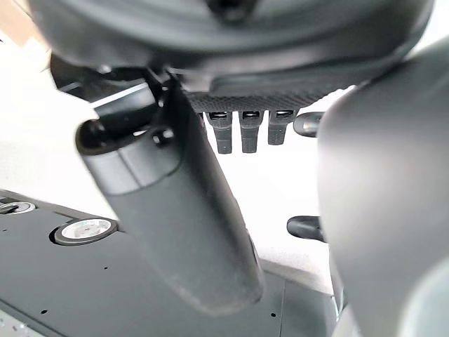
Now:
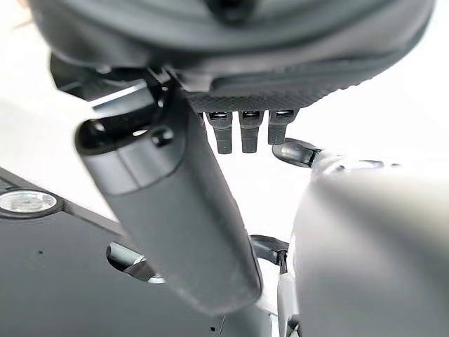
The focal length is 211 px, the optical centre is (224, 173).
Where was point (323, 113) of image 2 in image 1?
hidden
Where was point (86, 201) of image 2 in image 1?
hidden
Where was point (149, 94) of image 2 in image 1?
on the gripper
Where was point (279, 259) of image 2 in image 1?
hidden
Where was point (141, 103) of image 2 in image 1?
moved
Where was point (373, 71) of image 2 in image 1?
on the gripper
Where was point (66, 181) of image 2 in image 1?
hidden
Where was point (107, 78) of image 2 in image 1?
on the gripper
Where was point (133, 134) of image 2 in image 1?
on the gripper
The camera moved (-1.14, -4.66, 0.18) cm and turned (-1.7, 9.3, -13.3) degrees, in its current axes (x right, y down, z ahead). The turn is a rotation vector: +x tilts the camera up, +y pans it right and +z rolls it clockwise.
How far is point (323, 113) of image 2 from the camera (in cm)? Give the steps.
In image 1: hidden, so can't triangulate
Estimated depth ≈ 53.4 cm
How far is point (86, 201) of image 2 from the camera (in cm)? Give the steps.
In image 1: hidden, so can't triangulate
Estimated depth ≈ 68.1 cm
